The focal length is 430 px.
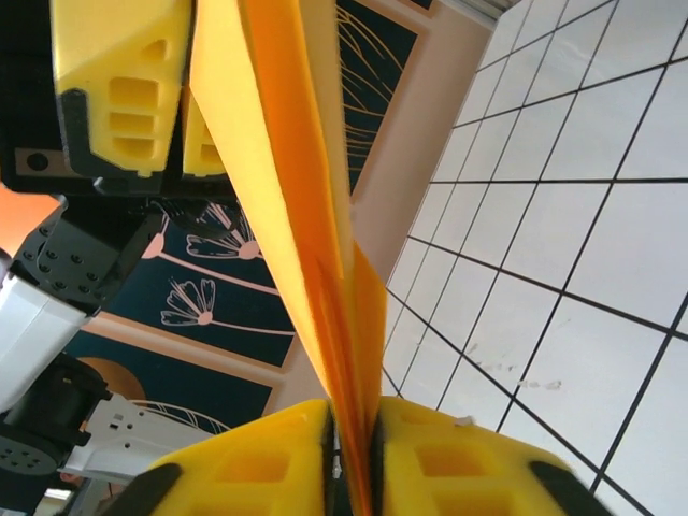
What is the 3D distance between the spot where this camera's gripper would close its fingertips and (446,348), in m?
0.426

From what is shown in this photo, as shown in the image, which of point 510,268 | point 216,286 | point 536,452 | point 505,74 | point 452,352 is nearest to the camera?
point 536,452

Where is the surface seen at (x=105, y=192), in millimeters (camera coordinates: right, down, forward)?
(-76, -22, 135)

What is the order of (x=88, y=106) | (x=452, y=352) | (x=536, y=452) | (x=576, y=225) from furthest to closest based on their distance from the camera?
(x=452, y=352)
(x=576, y=225)
(x=88, y=106)
(x=536, y=452)

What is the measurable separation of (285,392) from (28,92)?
749 mm

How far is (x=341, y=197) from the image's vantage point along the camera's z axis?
0.068 meters

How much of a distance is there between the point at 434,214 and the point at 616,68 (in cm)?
31.8

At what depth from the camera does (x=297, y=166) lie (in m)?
0.064

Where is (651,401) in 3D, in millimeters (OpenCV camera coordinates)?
(188, 85, 256)

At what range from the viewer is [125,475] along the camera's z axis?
0.417m

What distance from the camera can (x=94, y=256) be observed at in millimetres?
241

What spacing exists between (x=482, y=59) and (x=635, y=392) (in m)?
0.618

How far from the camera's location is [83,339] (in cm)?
74.8

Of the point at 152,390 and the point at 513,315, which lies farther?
the point at 152,390

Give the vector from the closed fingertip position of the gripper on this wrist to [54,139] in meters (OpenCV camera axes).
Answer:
(-0.102, -0.077, 0.053)

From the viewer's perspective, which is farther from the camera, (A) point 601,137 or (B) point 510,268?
(B) point 510,268

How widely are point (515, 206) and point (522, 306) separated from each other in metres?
0.127

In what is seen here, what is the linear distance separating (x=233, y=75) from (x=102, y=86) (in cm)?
4.8

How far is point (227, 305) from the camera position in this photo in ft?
2.530

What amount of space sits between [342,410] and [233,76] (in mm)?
59

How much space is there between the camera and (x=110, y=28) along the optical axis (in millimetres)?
86

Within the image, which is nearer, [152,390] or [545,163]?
[545,163]

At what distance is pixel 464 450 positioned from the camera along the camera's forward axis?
7.0 centimetres

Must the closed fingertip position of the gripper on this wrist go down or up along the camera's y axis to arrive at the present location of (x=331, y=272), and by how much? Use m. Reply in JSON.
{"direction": "up", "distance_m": 0.033}

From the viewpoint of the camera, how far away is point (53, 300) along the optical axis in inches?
10.59

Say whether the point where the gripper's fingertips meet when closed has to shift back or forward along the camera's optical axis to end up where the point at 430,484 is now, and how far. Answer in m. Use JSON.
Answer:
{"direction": "back", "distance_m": 0.034}

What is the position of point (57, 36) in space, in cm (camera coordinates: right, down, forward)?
(-6.1, -4.8, 9.0)
